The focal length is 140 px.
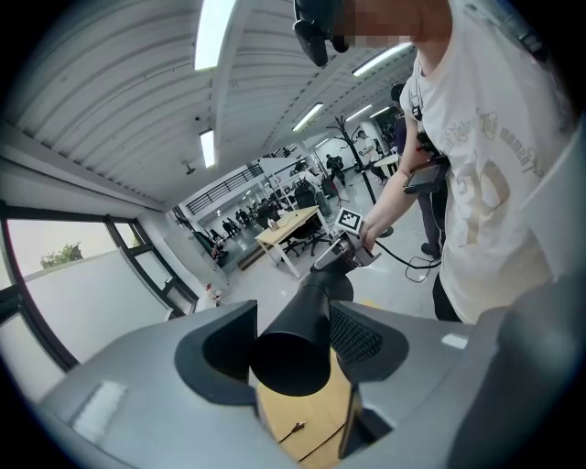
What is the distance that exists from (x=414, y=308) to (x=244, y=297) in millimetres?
2646

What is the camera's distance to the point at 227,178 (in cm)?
441.8

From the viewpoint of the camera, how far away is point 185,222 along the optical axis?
3.910m

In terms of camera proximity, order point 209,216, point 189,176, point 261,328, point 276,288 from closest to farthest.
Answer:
point 261,328
point 276,288
point 189,176
point 209,216

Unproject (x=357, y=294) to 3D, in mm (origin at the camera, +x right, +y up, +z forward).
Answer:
(764, -713, 1486)

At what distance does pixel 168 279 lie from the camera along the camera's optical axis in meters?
2.025

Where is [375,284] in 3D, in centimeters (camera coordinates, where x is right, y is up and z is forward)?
(98.7, -59.7, 146.3)

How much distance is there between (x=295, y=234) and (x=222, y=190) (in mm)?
3499

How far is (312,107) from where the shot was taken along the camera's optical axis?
103.87 inches

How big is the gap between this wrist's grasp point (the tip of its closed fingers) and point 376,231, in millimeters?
346

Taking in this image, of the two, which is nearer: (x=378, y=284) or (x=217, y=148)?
(x=378, y=284)

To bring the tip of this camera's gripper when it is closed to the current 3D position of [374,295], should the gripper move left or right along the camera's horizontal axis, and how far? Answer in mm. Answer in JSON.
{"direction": "right", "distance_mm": 901}

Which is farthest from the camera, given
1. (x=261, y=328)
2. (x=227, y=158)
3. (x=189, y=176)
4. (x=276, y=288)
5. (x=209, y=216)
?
(x=209, y=216)

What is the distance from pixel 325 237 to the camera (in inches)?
110.67

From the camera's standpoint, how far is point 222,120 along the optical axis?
1639mm

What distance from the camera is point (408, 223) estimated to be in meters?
1.978

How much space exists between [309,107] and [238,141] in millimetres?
1936

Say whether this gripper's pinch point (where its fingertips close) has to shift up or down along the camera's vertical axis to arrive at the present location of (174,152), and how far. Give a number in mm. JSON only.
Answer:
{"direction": "up", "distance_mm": 1480}

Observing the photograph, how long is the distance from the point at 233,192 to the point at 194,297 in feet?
11.389

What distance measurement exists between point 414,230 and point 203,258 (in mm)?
4009

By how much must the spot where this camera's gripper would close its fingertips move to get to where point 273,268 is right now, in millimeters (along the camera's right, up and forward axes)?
(-439, -691, 2829)

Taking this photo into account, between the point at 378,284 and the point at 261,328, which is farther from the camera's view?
the point at 261,328

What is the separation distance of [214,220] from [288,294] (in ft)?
12.834

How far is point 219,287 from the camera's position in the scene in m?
2.807

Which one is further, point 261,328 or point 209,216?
point 209,216

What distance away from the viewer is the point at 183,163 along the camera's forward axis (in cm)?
225.3

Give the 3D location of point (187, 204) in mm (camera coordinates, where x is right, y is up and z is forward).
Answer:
(-3633, 1028, 4030)
